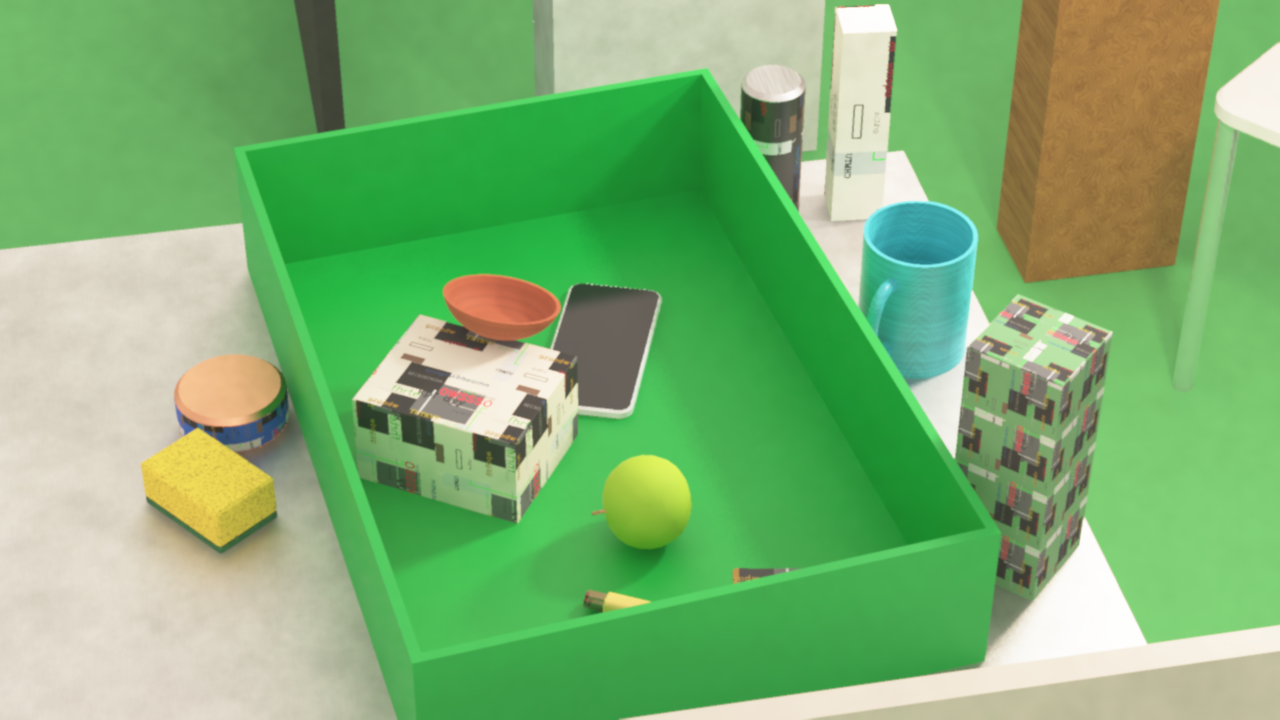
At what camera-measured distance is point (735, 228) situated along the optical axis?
6.927 ft

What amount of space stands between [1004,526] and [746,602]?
232mm

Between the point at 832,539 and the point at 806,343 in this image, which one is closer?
the point at 832,539

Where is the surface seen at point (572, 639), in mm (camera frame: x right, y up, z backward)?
(-43, -178, -1618)

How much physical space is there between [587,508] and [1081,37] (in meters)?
1.717

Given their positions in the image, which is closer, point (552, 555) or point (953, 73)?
point (552, 555)

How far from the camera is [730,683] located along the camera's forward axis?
169.0cm

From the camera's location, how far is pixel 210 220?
3.743 m

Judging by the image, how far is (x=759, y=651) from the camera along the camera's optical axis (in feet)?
5.512

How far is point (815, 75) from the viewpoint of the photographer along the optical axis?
380.1cm

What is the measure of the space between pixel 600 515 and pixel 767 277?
289mm

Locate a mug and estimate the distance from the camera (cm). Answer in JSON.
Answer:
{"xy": [914, 294], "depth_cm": 194.6}

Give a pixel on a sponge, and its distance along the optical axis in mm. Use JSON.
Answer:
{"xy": [209, 490], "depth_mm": 1833}

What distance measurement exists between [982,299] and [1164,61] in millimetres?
423

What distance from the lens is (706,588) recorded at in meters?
1.809

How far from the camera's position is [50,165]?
385.2 centimetres

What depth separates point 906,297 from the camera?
1950mm

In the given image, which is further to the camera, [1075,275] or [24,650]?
[1075,275]

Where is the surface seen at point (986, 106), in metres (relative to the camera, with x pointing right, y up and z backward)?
(0.543, 0.398, -3.991)
